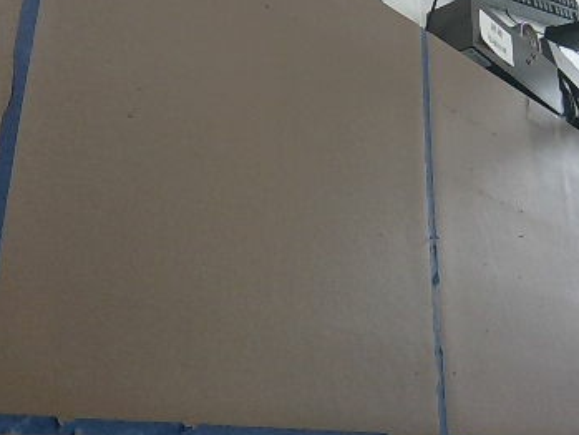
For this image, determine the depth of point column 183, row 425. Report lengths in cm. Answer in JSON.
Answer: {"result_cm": 47.3}
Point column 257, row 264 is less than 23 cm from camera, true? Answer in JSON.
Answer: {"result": false}
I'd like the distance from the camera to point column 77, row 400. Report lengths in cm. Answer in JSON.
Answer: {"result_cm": 42.8}
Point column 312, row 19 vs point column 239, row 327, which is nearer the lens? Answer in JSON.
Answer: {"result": "point column 239, row 327"}
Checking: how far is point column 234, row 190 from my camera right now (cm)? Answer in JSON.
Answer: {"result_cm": 54.1}
